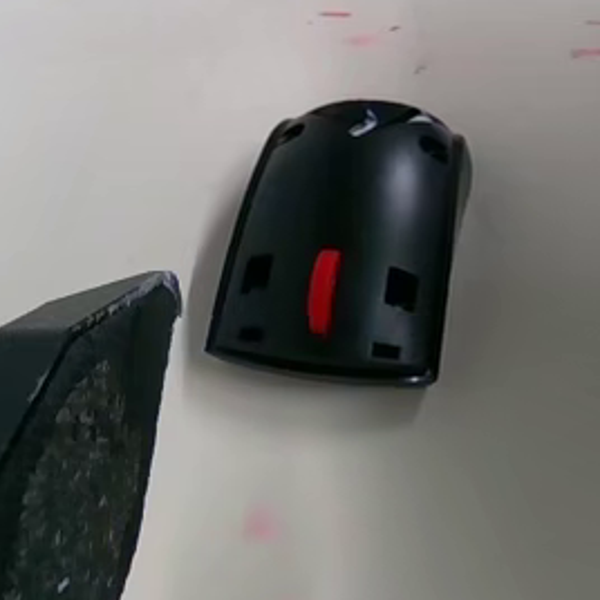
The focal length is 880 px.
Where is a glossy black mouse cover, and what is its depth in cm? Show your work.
Pixel: (341, 247)
Opposite edges: (238, 220), (450, 256)
Size in pixels = √((450 - 238)² + (256 - 220)²) = 215 px
Physical size ≈ 5.6 cm
Distance from the camera = focal length × physical size / size in pixels = 880 × 5.6 / 215 = 22.9 cm
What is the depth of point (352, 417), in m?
0.215
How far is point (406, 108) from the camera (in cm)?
25.9
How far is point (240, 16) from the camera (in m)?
0.342
